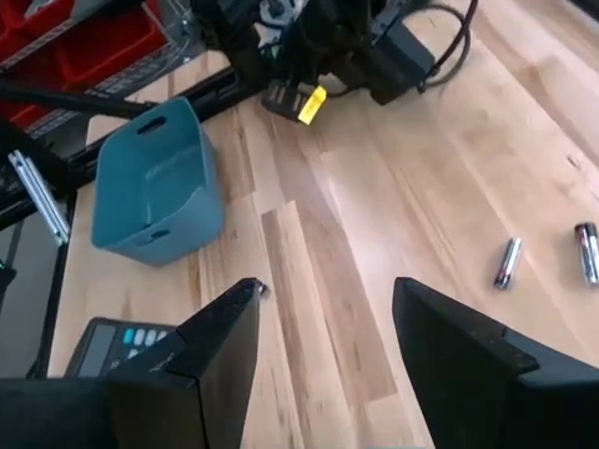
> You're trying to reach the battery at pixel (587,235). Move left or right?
right
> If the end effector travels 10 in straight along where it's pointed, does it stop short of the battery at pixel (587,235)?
No
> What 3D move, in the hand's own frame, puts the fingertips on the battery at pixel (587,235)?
8.7 in right, 2.4 in down and 7.8 in forward
